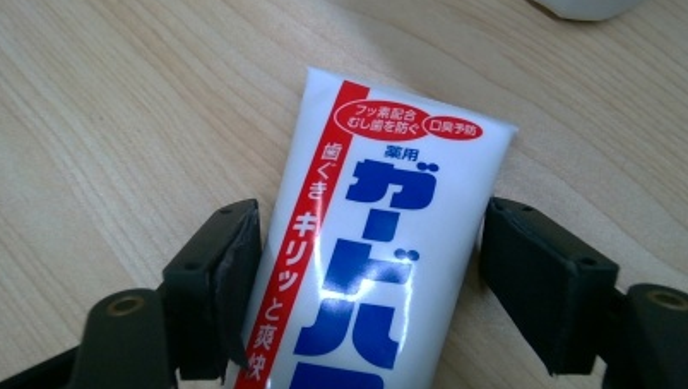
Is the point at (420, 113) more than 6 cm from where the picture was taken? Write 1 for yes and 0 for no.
1
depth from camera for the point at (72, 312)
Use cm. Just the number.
10.3
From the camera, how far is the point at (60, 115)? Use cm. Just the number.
11.5
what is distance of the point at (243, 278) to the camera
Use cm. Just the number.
7.7
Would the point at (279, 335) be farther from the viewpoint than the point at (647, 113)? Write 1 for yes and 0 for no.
0
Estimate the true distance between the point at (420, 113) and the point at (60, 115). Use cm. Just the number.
11.0
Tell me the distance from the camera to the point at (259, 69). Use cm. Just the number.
11.9
